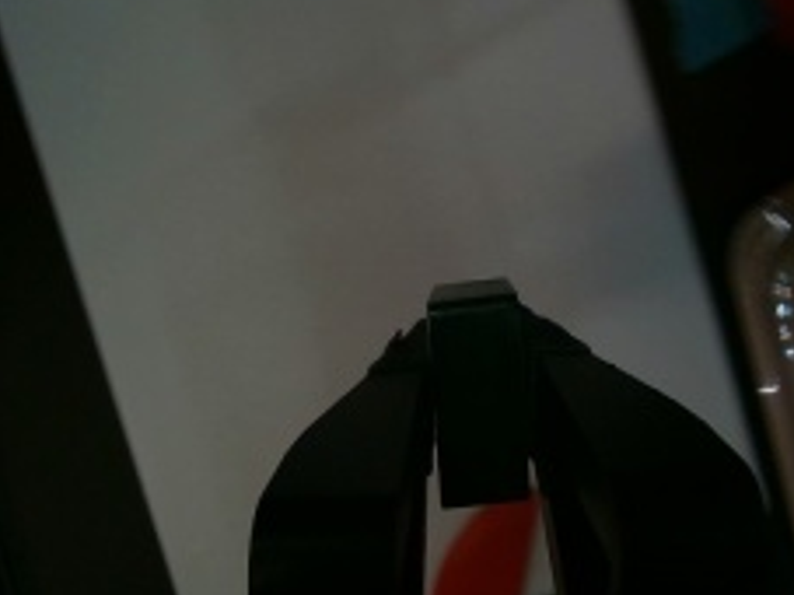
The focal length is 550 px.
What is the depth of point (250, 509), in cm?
26.0
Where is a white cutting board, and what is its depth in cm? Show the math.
Position in the image: (281, 92)
Edge pixels: (77, 279), (653, 103)
Size in pixels = √((653 - 77)² + (279 - 103)²) = 602 px
True size ≈ 27.2 cm
Distance = focal length × true size / size in pixels = 550 × 27.2 / 602 = 24.9 cm
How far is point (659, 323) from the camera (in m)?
0.212
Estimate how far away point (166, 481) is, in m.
0.269
